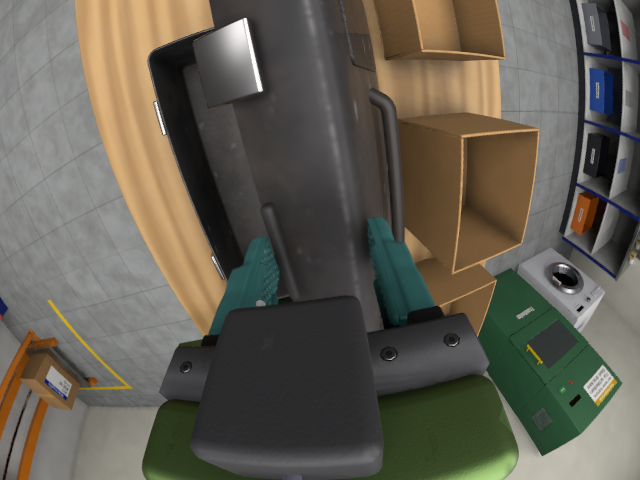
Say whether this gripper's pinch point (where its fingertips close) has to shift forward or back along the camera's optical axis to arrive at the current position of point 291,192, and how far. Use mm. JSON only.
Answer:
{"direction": "back", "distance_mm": 22}

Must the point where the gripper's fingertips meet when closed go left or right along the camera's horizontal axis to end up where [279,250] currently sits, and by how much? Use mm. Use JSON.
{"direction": "left", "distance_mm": 24}

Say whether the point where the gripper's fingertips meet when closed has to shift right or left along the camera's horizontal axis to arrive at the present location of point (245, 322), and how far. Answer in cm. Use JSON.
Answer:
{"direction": "left", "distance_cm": 1.6}

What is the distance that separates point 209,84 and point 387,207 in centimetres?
21.5

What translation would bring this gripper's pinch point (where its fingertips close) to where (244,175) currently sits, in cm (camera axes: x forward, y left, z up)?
(27.0, 12.9, 11.4)

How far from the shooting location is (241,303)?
106 mm

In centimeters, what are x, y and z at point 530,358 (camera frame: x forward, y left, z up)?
(129.2, -145.7, -82.0)

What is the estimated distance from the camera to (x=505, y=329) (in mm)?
1564

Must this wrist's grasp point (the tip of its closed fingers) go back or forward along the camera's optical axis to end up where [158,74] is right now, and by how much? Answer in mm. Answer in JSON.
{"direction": "forward", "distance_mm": 80}

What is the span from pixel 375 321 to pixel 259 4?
0.718 ft

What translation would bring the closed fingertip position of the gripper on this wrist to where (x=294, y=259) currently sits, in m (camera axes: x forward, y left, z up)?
(0.004, 0.016, -0.008)

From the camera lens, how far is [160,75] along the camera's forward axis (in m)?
0.244

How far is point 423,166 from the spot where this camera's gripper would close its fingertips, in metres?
0.307

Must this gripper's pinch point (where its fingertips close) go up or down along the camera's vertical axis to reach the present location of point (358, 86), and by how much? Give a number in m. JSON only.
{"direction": "up", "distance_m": 0.096}

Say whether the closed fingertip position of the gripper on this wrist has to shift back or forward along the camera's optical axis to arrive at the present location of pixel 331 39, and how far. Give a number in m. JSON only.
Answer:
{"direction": "back", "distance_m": 0.064}

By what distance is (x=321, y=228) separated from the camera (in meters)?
0.144

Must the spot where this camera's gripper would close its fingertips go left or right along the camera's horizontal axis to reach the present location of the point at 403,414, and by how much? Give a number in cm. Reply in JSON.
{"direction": "right", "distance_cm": 1.8}

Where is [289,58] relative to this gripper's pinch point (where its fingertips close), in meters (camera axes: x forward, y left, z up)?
(-0.061, 0.014, 0.084)

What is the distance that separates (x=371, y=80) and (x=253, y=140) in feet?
0.454

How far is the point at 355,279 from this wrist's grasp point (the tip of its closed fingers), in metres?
0.030
